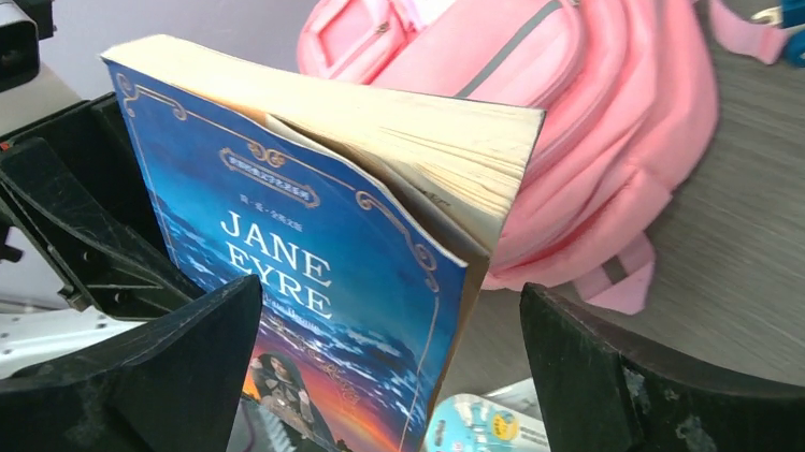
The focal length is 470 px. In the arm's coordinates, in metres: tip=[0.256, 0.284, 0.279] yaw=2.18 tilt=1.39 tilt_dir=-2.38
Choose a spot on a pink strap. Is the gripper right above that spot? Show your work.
Pink strap: pixel (620, 297)
Where the gripper would land: (387, 288)
Offset right in the picture ≈ 0.012 m
Offset up in the picture ≈ 0.060 m
Picture right, in the arm's axes = (cos(yaw), sin(yaw)) = (cos(2.18), sin(2.18)) = (-0.572, 0.820)
Picture up, in the arm's axes = (-sin(yaw), cos(yaw)) = (-0.820, -0.572)
Move = offset right × picture right + offset up × picture up = 0.012 × (-0.572, 0.820) + 0.060 × (-0.820, -0.572) = (-0.056, -0.024) m
New position = tip + move = (0.256, 0.284) + (-0.056, -0.024) = (0.200, 0.260) m
Length of the move = √((-0.056)² + (-0.024)²) = 0.061 m
Lined up (within 0.02 m)? 0.061 ≥ 0.02, so no
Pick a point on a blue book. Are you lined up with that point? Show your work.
Blue book: pixel (316, 191)
Where the gripper would land: (387, 288)
Offset right in the picture ≈ 0.000 m
Offset up in the picture ≈ 0.021 m
Picture right, in the arm's axes = (cos(yaw), sin(yaw)) = (cos(2.18), sin(2.18)) = (-0.572, 0.820)
Picture up, in the arm's axes = (-sin(yaw), cos(yaw)) = (-0.820, -0.572)
Move = offset right × picture right + offset up × picture up = 0.000 × (-0.572, 0.820) + 0.021 × (-0.820, -0.572) = (-0.017, -0.012) m
New position = tip + move = (0.256, 0.284) + (-0.017, -0.012) = (0.239, 0.272) m
Length of the move = √((-0.017)² + (-0.012)²) = 0.021 m
Lined up (within 0.02 m)? 0.021 ≥ 0.02, so no
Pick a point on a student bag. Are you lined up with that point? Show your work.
Student bag: pixel (583, 46)
Where the gripper would land: (387, 288)
Offset right in the picture ≈ 0.045 m
Offset up in the picture ≈ 0.208 m
Picture right, in the arm's axes = (cos(yaw), sin(yaw)) = (cos(2.18), sin(2.18)) = (-0.572, 0.820)
Picture up, in the arm's axes = (-sin(yaw), cos(yaw)) = (-0.820, -0.572)
Move = offset right × picture right + offset up × picture up = 0.045 × (-0.572, 0.820) + 0.208 × (-0.820, -0.572) = (-0.196, -0.082) m
New position = tip + move = (0.256, 0.284) + (-0.196, -0.082) = (0.060, 0.202) m
Length of the move = √((-0.196)² + (-0.082)²) = 0.212 m
Lined up (within 0.02 m)? 0.212 ≥ 0.02, so no
